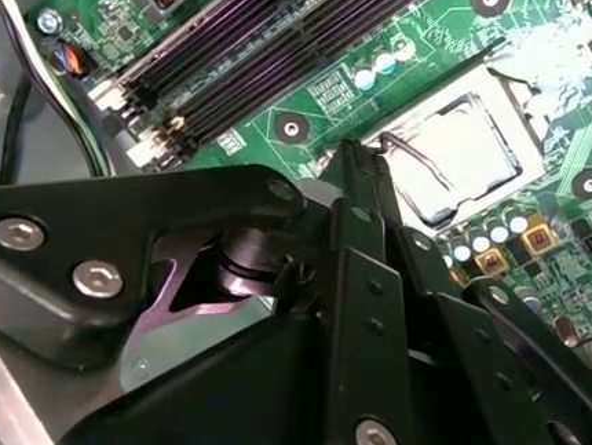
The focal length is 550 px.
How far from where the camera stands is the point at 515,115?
176 mm

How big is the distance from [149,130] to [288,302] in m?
0.10

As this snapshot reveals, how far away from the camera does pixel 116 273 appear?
0.08m

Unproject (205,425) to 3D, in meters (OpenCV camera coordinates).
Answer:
(-0.011, 0.024, 0.064)

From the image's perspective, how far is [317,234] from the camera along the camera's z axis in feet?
0.38

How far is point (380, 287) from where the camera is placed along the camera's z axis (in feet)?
0.31

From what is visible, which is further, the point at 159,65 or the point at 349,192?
the point at 159,65

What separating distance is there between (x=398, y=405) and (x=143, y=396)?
3.2 centimetres

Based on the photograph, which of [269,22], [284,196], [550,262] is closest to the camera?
[284,196]

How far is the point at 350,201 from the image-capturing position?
0.12 metres

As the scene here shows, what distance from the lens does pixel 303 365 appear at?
0.262 ft

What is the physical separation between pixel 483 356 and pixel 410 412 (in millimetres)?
24

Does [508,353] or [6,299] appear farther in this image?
[508,353]

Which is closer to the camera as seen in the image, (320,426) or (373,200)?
(320,426)

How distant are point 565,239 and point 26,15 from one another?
0.668ft

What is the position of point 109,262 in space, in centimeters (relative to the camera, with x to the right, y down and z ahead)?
(-2.6, 0.6, 7.8)

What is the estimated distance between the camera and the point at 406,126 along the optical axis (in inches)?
7.09

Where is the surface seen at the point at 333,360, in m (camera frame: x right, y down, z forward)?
(0.005, 0.019, 0.074)

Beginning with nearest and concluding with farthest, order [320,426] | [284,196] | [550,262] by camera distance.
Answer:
[320,426] < [284,196] < [550,262]

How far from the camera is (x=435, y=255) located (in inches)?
4.93

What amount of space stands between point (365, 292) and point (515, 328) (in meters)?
0.04

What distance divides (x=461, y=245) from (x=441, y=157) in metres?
0.04

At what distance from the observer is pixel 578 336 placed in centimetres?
21.9
